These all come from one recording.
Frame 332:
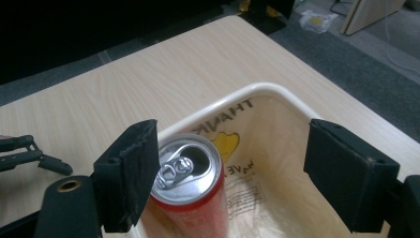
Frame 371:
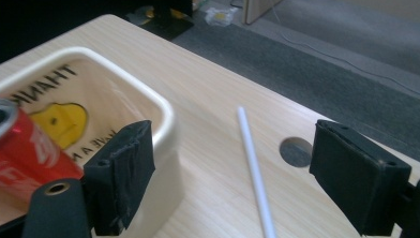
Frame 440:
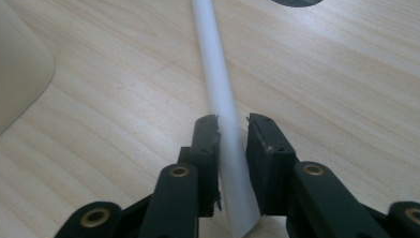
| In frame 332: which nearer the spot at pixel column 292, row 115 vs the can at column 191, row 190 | the can at column 191, row 190 |
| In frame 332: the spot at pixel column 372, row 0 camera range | 54.6 in |
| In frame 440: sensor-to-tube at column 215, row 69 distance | 5.0 in |
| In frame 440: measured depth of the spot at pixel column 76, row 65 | 5.4 in |
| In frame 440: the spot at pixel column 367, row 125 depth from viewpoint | 4.6 in |
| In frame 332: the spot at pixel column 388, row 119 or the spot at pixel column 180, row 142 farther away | the spot at pixel column 388, row 119 |
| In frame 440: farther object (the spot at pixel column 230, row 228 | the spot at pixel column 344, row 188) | the spot at pixel column 230, row 228 |
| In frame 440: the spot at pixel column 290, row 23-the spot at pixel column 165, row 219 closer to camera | the spot at pixel column 165, row 219 |
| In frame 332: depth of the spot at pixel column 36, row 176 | 12.9 in |
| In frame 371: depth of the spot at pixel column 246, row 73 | 54.1 in |
